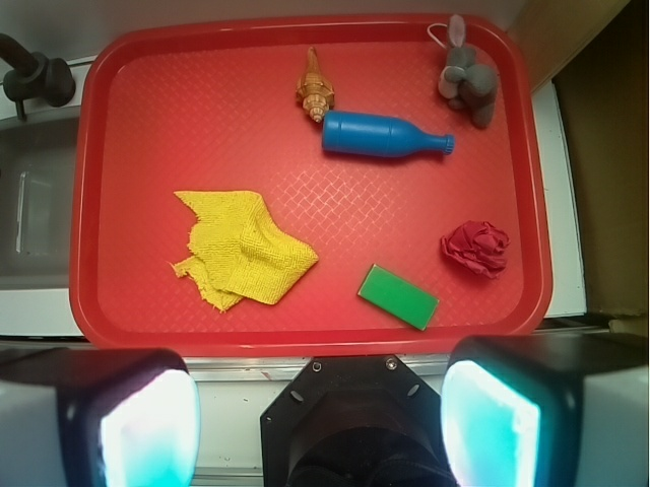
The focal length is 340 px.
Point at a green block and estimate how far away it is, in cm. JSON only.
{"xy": [398, 295], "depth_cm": 27.8}
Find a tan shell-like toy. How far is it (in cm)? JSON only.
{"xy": [315, 90], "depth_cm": 28.4}
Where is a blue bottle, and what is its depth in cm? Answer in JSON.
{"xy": [381, 135], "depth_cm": 27.5}
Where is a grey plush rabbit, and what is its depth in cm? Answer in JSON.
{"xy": [464, 73], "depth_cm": 26.8}
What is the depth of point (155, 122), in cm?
30.7
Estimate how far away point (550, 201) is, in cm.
29.4
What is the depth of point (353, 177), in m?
0.299
